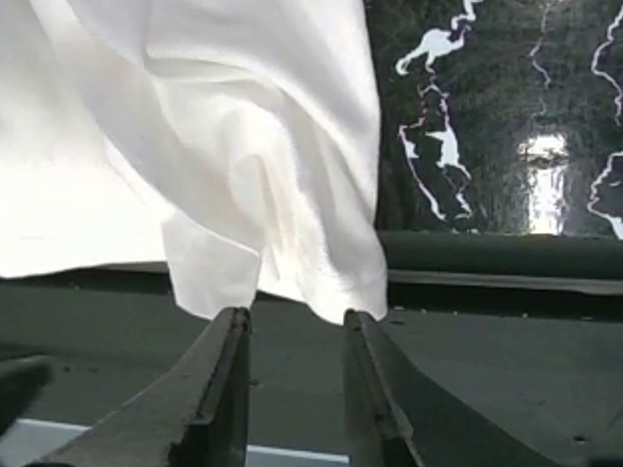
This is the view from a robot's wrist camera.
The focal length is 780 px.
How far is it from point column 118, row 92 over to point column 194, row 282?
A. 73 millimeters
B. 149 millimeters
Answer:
A
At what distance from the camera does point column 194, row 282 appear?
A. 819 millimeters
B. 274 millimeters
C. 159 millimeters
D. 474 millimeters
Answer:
B
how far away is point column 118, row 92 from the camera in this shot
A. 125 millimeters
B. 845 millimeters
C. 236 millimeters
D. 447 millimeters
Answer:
C
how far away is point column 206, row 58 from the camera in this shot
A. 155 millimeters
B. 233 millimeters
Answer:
B
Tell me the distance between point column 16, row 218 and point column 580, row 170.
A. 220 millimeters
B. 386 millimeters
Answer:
A
